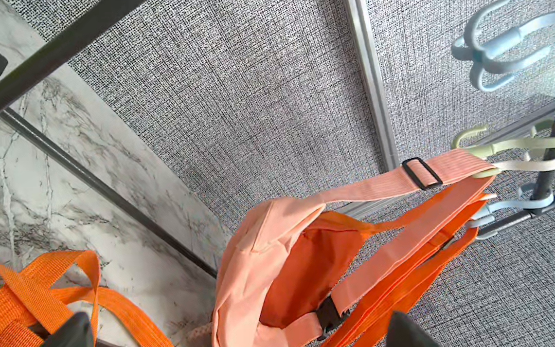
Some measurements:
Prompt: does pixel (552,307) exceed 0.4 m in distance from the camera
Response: yes

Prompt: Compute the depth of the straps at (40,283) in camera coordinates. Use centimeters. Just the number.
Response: 24.0

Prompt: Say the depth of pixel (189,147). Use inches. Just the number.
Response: 27.0

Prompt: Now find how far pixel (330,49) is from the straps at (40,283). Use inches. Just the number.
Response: 22.8

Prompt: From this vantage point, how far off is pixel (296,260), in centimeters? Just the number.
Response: 52.5

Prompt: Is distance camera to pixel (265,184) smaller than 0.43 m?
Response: no

